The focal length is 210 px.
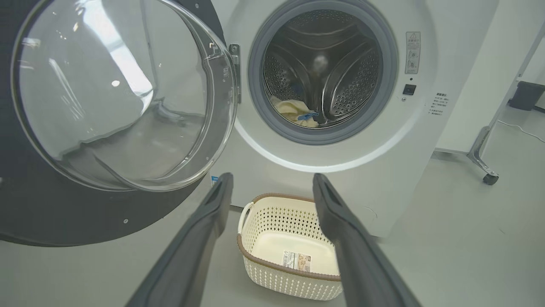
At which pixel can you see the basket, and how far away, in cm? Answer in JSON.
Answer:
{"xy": [289, 251], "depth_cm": 59.1}

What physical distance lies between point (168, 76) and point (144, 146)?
0.367 feet

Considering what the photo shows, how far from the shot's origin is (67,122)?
213 millimetres

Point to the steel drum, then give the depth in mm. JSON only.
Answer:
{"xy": [323, 73], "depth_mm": 671}

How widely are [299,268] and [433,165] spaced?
0.944m

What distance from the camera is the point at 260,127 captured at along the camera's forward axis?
558 mm

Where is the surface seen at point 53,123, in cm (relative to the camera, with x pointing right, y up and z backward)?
(-22.6, 2.6, -20.4)

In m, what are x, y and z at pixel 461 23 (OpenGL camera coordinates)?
(0.335, 0.221, -0.344)

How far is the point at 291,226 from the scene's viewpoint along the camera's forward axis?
2.074ft

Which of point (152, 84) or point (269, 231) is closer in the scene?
point (152, 84)

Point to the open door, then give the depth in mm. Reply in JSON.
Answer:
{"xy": [119, 98], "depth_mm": 255}

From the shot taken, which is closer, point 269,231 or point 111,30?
point 111,30

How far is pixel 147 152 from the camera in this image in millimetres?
311

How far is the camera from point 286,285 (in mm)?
440

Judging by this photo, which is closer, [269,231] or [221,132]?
[221,132]

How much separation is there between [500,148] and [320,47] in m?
1.514

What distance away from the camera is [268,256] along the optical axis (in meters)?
0.575

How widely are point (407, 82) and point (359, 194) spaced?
0.992 feet

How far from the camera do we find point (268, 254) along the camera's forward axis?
1.903ft

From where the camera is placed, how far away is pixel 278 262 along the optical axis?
561 mm
